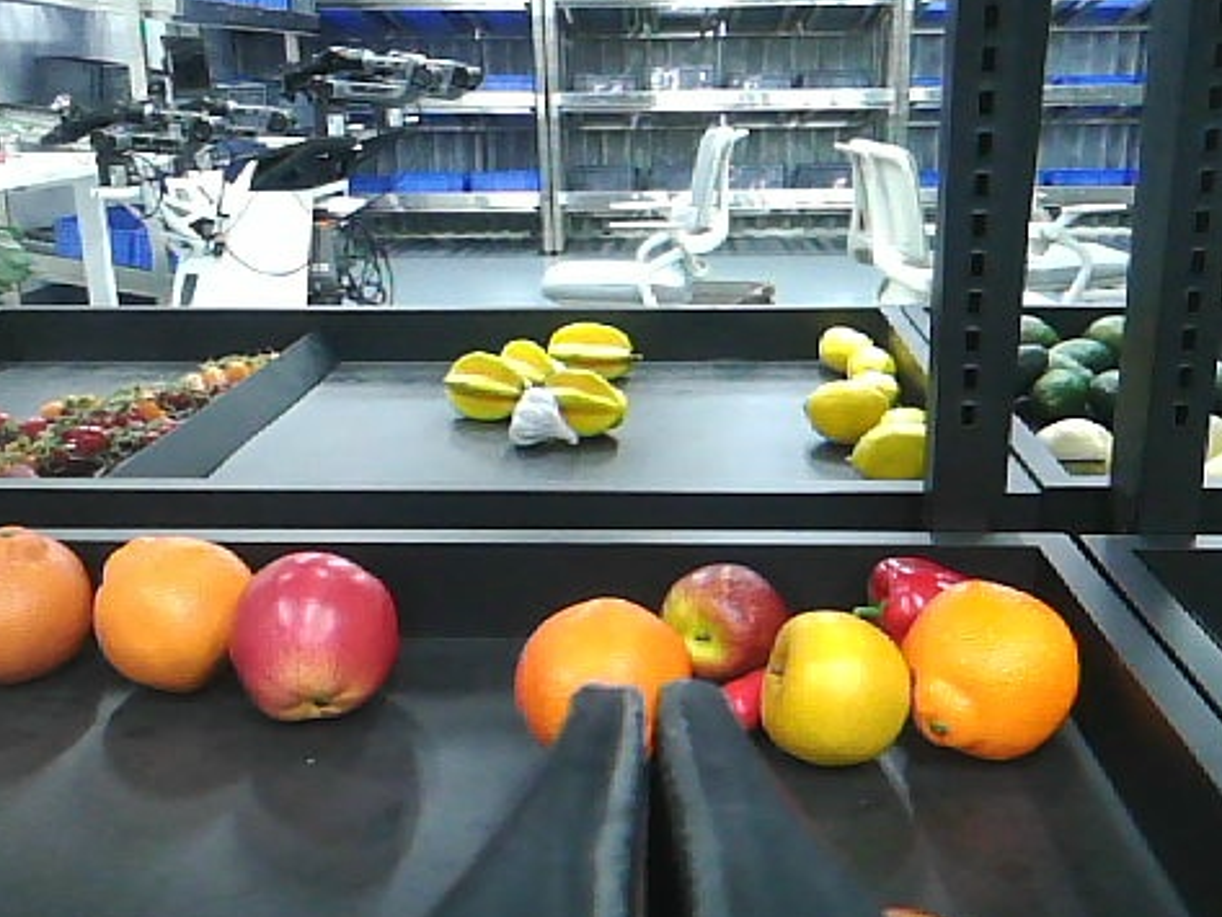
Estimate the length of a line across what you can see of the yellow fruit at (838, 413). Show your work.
True size ~ 6.9 cm
Edges: (820, 432), (869, 383)
Size in the image = sqrt((869 - 820)**2 + (432 - 383)**2) = 69 px
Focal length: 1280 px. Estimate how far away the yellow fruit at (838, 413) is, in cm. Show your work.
Depth = focal length * true size / size in the image = 1280 * 6.9 / 69 = 128.0 cm
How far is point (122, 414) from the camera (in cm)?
133.7
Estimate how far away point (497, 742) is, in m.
0.736
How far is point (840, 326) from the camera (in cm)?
162.0
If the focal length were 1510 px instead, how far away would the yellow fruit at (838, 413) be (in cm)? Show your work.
Depth = focal length * true size / size in the image = 1510 * 6.9 / 69 = 151.0 cm
